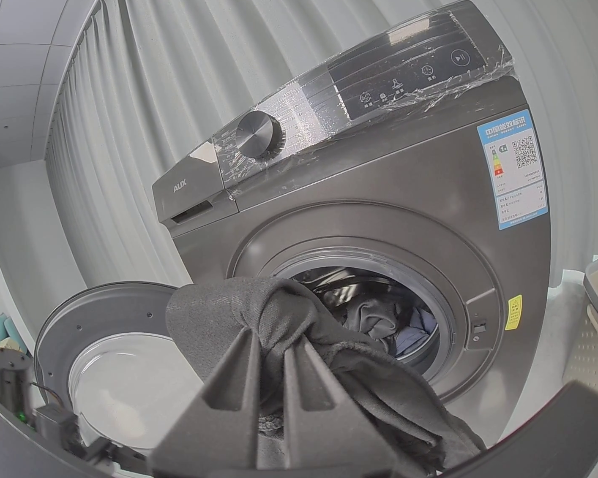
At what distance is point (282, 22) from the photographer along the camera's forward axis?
582 mm

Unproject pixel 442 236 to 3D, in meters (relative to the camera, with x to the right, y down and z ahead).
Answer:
(0.164, 0.001, 0.232)

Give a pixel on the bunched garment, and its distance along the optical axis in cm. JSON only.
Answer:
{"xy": [233, 316], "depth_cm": 8.6}

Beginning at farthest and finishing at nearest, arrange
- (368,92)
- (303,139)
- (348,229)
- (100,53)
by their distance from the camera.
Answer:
(100,53), (348,229), (303,139), (368,92)

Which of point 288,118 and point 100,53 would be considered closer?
point 288,118

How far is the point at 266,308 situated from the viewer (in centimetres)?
8.0

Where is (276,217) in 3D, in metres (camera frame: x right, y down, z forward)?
(-0.031, -0.030, 0.305)

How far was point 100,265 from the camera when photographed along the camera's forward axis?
6.170 ft

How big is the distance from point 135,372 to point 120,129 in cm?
150.8

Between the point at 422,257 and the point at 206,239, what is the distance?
1.107ft

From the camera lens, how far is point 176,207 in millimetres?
360

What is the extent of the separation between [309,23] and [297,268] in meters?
0.83

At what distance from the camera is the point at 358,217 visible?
10.30 inches

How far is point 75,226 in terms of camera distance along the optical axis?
198.5cm

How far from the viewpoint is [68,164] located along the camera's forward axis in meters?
1.63

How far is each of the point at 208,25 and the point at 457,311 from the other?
1.32m

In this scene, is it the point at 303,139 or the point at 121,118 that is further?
the point at 121,118

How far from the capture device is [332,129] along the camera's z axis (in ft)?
0.71
